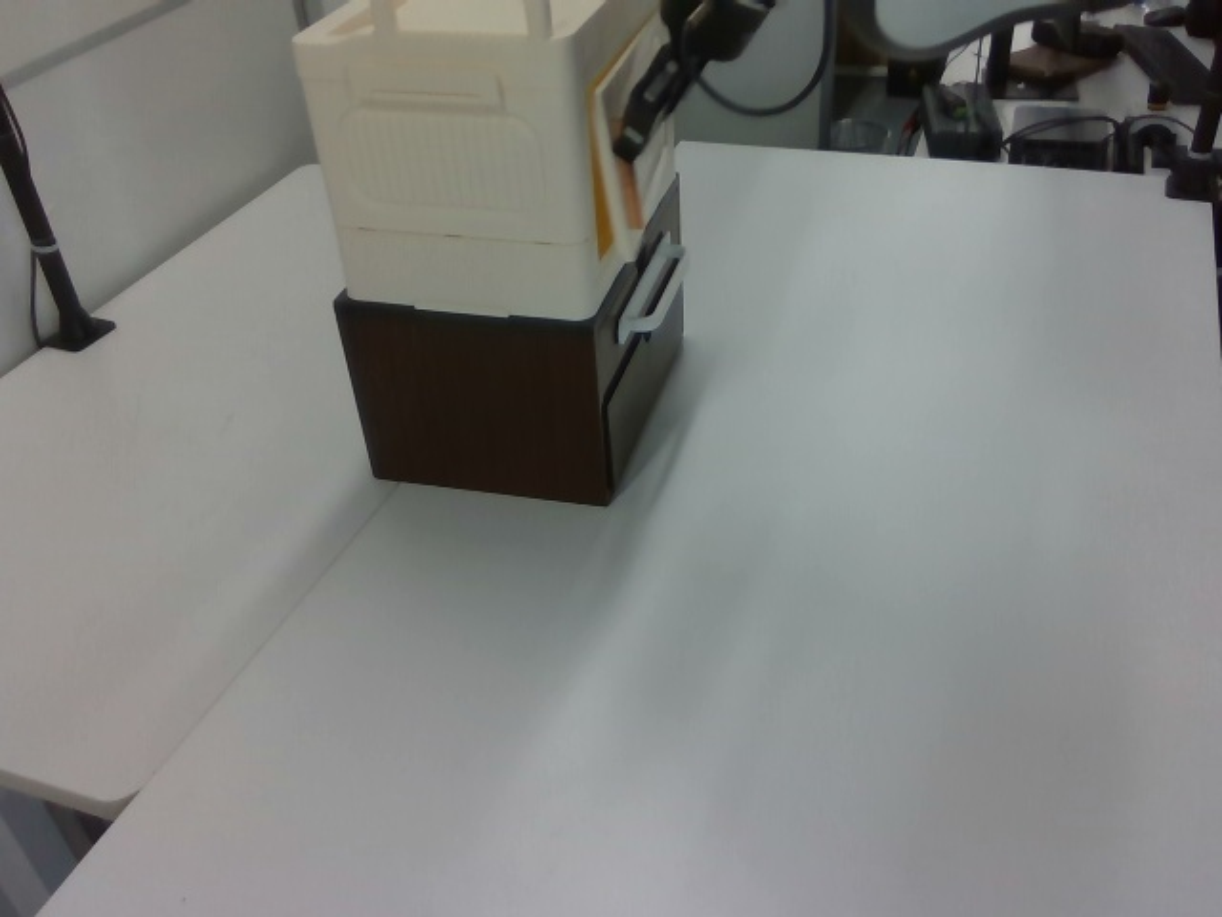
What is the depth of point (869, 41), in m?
0.771
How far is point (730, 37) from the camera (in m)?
0.868
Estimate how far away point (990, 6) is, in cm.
73.2
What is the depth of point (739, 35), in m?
0.869
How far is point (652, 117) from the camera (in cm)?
90.4
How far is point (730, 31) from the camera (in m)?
0.863
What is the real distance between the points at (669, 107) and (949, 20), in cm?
26.0
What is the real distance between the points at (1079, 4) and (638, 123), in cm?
33.9
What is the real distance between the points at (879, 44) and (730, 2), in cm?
14.5
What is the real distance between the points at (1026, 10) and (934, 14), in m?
0.061
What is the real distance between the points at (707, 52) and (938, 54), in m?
0.183
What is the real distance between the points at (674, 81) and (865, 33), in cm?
17.6
